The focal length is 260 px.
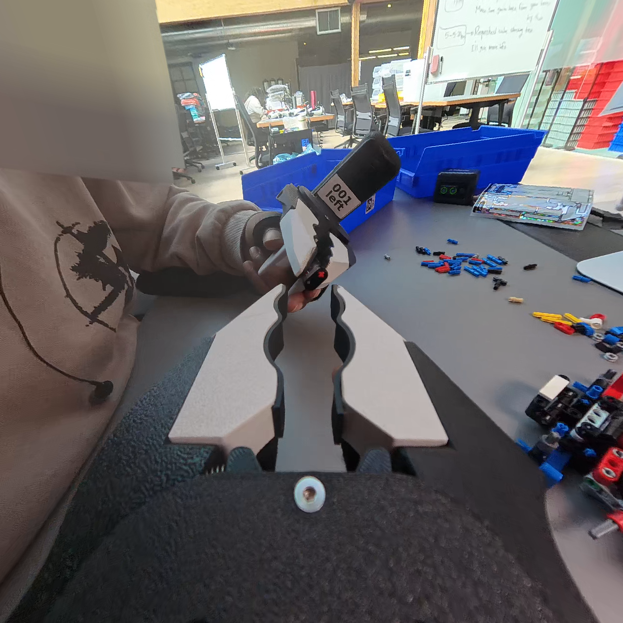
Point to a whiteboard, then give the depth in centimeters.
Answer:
(485,37), 215.4 centimeters

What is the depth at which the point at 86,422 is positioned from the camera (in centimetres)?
20.8

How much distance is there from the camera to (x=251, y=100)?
158.29 inches

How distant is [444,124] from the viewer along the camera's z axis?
3722mm

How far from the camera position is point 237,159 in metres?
4.91

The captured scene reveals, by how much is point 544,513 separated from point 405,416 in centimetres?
3.0

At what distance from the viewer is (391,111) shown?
3119mm

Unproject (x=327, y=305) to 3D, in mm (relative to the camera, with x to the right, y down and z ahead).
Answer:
(20, -8, 325)

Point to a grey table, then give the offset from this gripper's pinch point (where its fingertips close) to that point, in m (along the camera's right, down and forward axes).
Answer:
[438,323], offset (0.137, 0.028, 0.129)

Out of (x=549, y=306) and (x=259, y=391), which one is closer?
(x=259, y=391)

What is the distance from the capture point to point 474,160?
568 mm

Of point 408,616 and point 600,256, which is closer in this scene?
point 408,616

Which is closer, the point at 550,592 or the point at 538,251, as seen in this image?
the point at 550,592

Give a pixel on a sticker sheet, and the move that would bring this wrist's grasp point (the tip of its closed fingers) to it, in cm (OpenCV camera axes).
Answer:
(532, 205), offset (38.4, -16.9, 30.0)

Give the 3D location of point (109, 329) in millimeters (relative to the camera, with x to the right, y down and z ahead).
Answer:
(-196, 18, 254)

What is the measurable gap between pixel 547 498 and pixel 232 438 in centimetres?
20.3

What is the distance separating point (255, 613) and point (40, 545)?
0.741 ft

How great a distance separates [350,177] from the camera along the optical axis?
0.26m

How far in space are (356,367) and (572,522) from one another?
179mm

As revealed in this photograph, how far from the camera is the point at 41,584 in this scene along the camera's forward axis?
42 millimetres

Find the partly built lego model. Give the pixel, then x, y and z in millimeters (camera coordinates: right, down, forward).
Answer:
[586,424], at (170, 70, 162)
